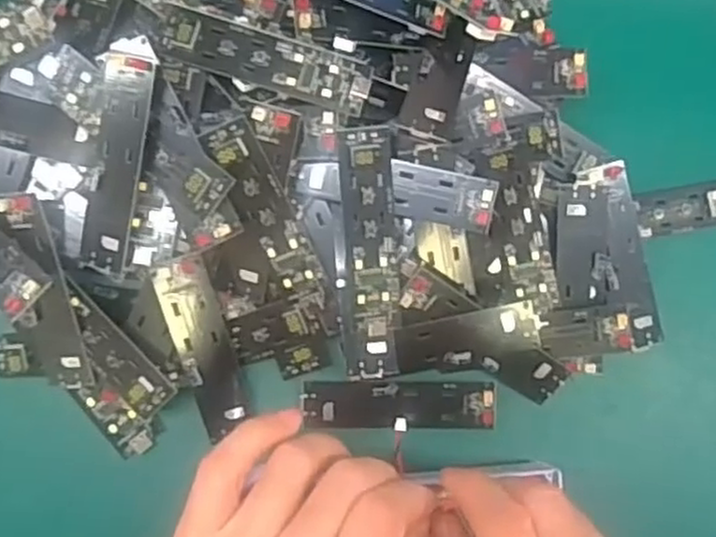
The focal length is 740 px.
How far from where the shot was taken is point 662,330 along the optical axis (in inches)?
14.33

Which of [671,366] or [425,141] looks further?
[671,366]

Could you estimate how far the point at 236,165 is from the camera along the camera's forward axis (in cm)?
31.5

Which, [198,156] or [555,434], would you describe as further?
[555,434]

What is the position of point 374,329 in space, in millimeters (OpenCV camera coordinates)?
(8, 28, 338)

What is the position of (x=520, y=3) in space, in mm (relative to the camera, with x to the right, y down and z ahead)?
(84, -137, 381)

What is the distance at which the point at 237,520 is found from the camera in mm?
271

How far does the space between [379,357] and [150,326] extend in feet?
0.34

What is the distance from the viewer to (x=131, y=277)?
0.33 m

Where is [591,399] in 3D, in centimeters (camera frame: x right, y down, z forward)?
(11.3, 6.3, 35.8)

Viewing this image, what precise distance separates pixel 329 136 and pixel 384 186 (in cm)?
3.2

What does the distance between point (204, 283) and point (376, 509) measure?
0.13 meters

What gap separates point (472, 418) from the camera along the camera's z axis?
353mm

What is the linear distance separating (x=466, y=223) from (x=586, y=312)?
0.247 feet

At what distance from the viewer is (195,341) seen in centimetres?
34.2

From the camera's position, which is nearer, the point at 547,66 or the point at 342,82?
the point at 342,82

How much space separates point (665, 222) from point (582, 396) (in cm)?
9.6

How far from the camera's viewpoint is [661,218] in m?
0.37

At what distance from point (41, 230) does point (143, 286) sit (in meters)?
0.05

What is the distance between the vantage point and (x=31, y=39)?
1.013 ft

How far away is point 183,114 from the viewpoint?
31.5 cm
